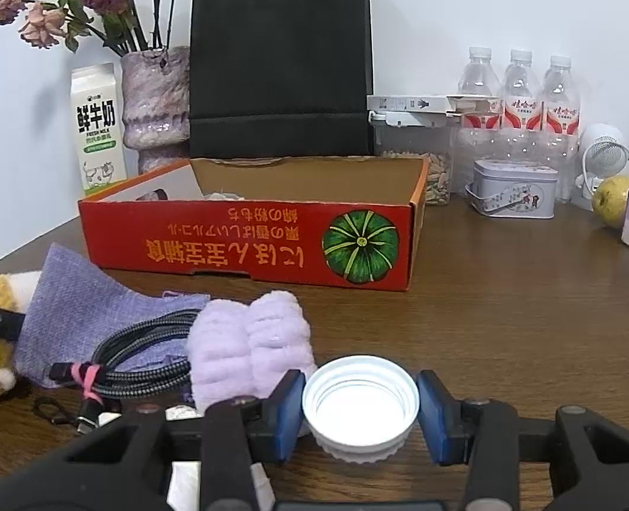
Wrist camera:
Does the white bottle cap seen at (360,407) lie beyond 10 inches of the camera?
No.

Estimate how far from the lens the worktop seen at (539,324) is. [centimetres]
Approximately 27.9 centimetres.

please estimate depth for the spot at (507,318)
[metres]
Approximately 0.291 metres.

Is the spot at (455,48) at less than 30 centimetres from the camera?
No.

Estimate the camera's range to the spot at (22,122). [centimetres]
Approximately 78.4 centimetres.

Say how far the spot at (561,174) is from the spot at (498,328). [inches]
Approximately 16.1 inches.

